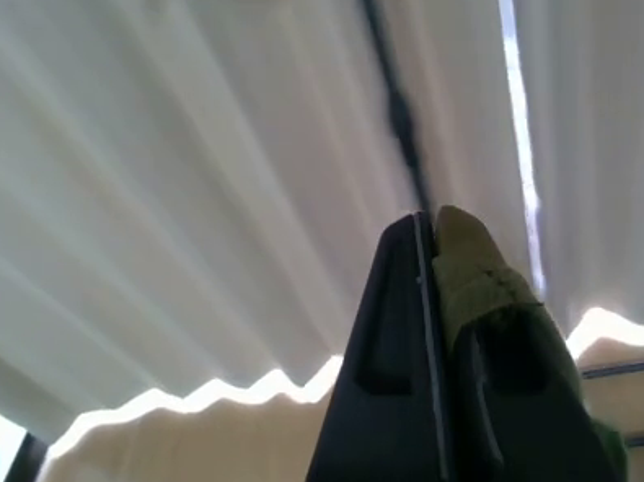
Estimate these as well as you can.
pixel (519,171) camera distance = 925 mm
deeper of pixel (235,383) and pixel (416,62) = pixel (235,383)
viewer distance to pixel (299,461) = 1301 mm
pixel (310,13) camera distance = 754 mm
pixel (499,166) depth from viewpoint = 924 mm
